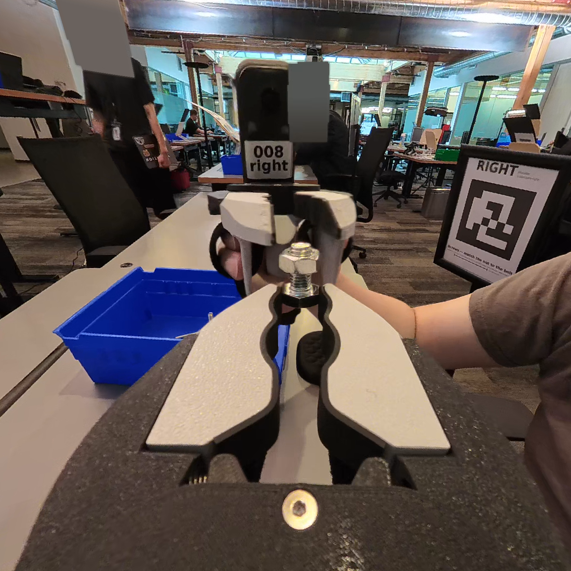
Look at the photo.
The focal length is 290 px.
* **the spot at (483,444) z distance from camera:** 5.9 cm
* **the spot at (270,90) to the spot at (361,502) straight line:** 24.9 cm
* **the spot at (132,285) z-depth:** 54.7 cm
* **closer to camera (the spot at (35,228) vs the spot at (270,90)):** the spot at (270,90)
